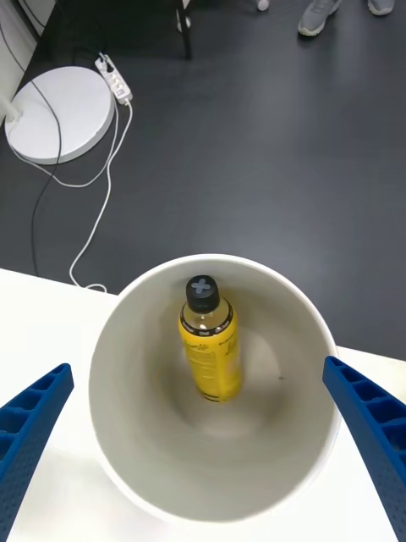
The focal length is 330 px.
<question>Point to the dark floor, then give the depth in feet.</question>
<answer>x=254, y=128, 4.7ft</answer>
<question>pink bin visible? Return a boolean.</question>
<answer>False</answer>
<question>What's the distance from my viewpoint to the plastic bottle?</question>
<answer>1.1ft</answer>
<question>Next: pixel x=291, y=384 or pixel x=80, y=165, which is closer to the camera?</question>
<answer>Pixel x=291, y=384</answer>
